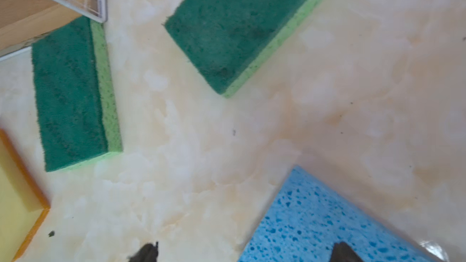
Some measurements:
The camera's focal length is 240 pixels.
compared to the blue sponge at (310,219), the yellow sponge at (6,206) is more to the left in this shot.
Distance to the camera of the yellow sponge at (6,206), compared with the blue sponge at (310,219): farther.
